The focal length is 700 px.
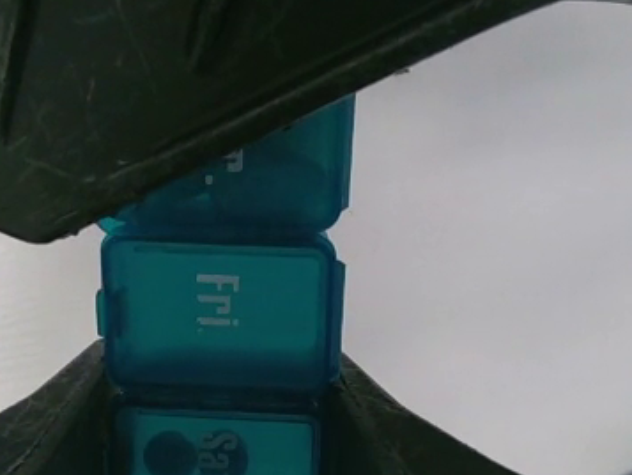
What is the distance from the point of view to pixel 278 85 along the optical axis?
0.08 metres

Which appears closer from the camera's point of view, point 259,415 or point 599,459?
point 259,415

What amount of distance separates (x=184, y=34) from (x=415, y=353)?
24.8cm

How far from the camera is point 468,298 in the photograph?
1.029 ft

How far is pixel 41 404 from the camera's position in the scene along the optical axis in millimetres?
100

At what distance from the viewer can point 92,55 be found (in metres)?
0.08

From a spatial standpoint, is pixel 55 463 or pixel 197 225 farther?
pixel 197 225

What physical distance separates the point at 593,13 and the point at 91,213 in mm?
292

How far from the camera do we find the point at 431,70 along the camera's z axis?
298 mm

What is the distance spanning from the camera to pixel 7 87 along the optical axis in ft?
0.27

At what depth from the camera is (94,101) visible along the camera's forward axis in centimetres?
8.2

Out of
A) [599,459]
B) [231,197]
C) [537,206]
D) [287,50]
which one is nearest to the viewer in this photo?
[287,50]

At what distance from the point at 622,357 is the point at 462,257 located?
3.93 inches

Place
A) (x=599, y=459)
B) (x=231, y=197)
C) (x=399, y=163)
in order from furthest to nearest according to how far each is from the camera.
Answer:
1. (x=599, y=459)
2. (x=399, y=163)
3. (x=231, y=197)

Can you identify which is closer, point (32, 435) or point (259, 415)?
point (32, 435)

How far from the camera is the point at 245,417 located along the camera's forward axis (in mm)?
114

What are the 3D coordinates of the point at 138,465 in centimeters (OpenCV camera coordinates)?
(-3.0, 3.9, 11.5)

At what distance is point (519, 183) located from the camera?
0.32 meters

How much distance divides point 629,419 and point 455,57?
19.3cm

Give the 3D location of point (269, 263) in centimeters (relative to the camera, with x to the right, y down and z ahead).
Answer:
(-0.8, 0.4, 11.1)

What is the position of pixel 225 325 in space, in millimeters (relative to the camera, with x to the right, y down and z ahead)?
(-15, 15, 113)

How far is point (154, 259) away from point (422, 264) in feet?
0.68

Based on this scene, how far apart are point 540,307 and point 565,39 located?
117mm
